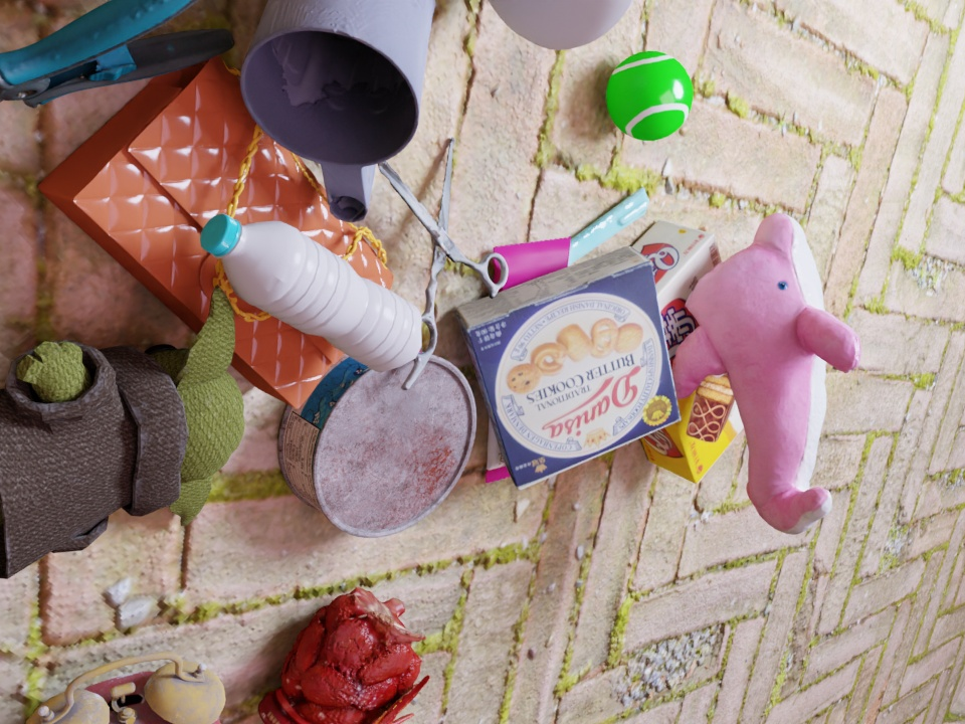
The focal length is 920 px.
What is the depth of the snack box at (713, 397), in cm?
83.7
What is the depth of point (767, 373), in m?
0.700
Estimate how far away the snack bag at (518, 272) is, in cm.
71.9
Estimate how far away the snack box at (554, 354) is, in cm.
69.5
